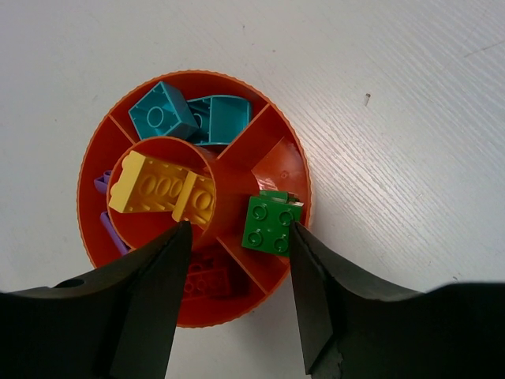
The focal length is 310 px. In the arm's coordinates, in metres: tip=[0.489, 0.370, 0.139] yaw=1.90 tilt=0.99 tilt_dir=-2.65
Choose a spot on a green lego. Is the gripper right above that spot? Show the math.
Green lego: pixel (271, 213)
Going straight down, the gripper lands at: (248, 227)
Offset right in the image ≈ 0.012 m
Offset up in the image ≈ 0.008 m
Image right, in the arm's axes = (cos(yaw), sin(yaw)) = (cos(1.90), sin(1.90)) = (-0.323, 0.946)
Image up, in the arm's axes = (-sin(yaw), cos(yaw)) = (-0.946, -0.323)
Move = offset right · image right + offset up · image up = 0.012 · (-0.323, 0.946) + 0.008 · (-0.946, -0.323) = (-0.011, 0.009) m
Target = tip + move = (0.489, 0.370) + (-0.011, 0.009) = (0.478, 0.379) m
Distance to move = √((-0.011)² + 0.009²) = 0.014 m
Lined up (within 0.02 m)? 0.014 < 0.02, so yes
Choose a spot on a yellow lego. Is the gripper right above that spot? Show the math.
Yellow lego: pixel (150, 185)
Going straight down, the gripper lands at: (248, 227)
Offset right in the image ≈ -0.049 m
Offset up in the image ≈ 0.022 m
Image right, in the arm's axes = (cos(yaw), sin(yaw)) = (cos(1.90), sin(1.90)) = (-0.323, 0.946)
Image up, in the arm's axes = (-sin(yaw), cos(yaw)) = (-0.946, -0.323)
Move = offset right · image right + offset up · image up = -0.049 · (-0.323, 0.946) + 0.022 · (-0.946, -0.323) = (-0.005, -0.053) m
Target = tip + move = (0.489, 0.370) + (-0.005, -0.053) = (0.484, 0.317) m
Distance to move = √((-0.005)² + (-0.053)²) = 0.053 m
Lined up (within 0.02 m)? 0.053 ≥ 0.02, so no
